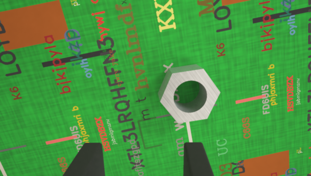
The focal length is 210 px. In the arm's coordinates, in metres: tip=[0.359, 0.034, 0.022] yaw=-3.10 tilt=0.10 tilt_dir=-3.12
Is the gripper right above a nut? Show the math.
Nut: at (196, 106)
Going straight down, the gripper lands at: (142, 111)
Offset right in the image: about 0.041 m
Offset up in the image: about 0.007 m
Image right, in the arm's axes = (cos(yaw), sin(yaw)) = (cos(-3.10), sin(-3.10)) = (-0.999, -0.042)
Image up, in the arm's axes = (-sin(yaw), cos(yaw)) = (0.042, -0.999)
Move = offset right * image right + offset up * image up = 0.041 * (-0.999, -0.042) + 0.007 * (0.042, -0.999) = (-0.041, -0.009) m
Target = tip + move = (0.359, 0.034) + (-0.041, -0.009) = (0.318, 0.025) m
Distance to move = sqrt((-0.041)^2 + (-0.009)^2) = 0.042 m
Lined up (within 0.02 m)? 0.042 >= 0.02, so no
